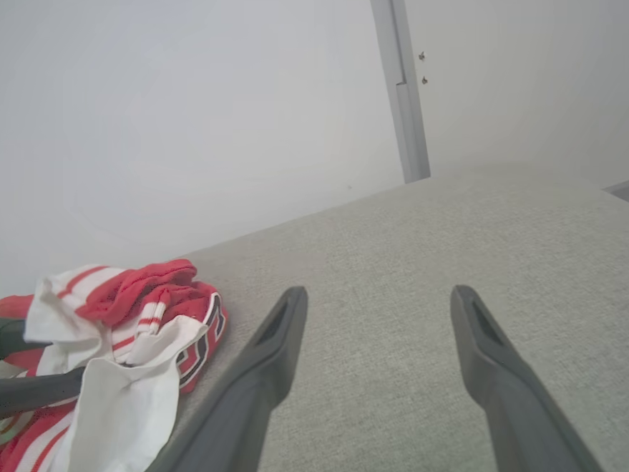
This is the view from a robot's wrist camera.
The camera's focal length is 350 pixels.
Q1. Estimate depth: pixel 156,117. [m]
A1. about 0.55 m

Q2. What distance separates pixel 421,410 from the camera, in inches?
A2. about 8 in

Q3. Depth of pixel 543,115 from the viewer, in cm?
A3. about 67 cm

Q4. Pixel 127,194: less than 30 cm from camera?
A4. no

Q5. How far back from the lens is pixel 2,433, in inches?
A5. about 9 in

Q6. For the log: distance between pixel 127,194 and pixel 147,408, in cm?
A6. about 44 cm

